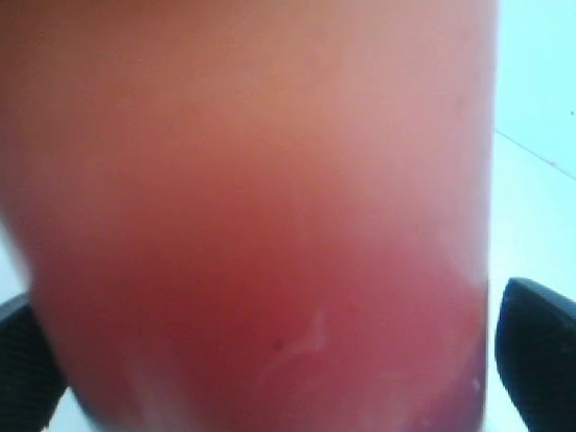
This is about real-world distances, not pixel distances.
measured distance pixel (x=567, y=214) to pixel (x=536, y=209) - 24 mm.
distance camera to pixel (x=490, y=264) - 418 mm.
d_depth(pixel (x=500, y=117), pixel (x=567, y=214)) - 102 mm.
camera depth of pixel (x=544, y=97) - 500 mm.
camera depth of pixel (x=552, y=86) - 486 mm.
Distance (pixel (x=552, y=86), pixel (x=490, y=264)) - 192 mm.
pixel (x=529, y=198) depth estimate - 486 mm.
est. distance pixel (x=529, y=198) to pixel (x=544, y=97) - 100 mm.
